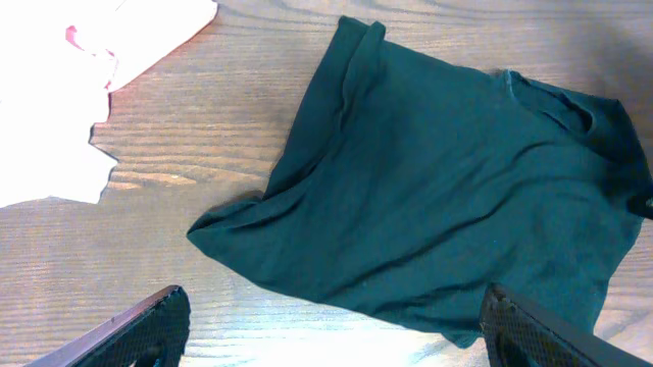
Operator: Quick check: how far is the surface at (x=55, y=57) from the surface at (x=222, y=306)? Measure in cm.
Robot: Approximately 33 cm
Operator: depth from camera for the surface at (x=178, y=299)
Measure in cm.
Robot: Approximately 9 cm
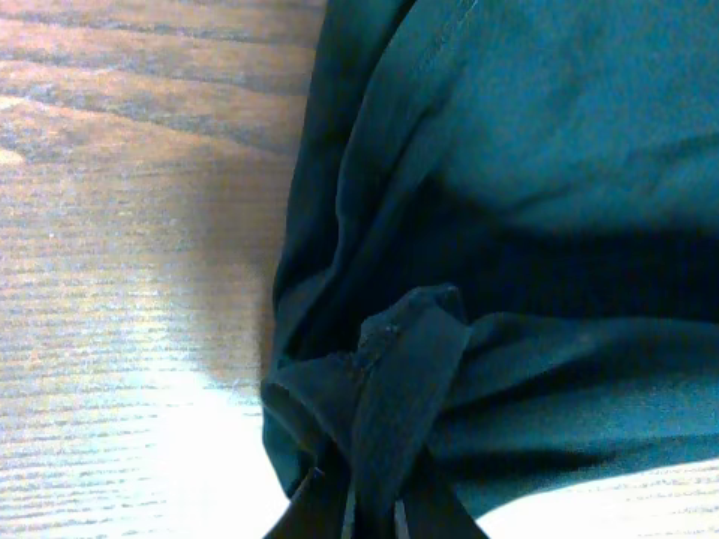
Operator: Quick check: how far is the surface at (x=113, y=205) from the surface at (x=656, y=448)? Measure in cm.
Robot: Approximately 21 cm
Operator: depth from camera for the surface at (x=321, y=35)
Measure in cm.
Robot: Approximately 16 cm
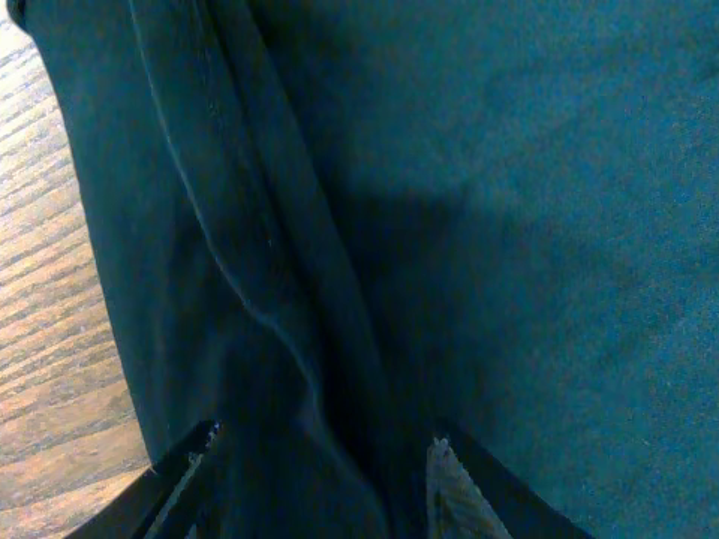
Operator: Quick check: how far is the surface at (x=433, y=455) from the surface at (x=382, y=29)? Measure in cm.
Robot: Approximately 10 cm
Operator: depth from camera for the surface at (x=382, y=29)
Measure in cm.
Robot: Approximately 12 cm
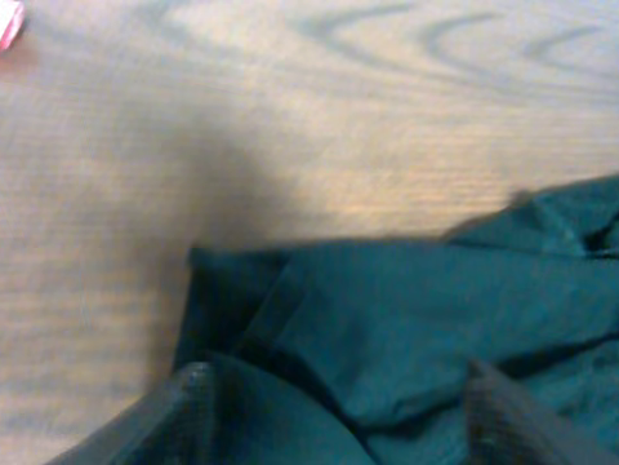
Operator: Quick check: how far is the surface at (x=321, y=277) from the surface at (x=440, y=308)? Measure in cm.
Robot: Approximately 7 cm
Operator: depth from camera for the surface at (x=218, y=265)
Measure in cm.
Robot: Approximately 22 cm
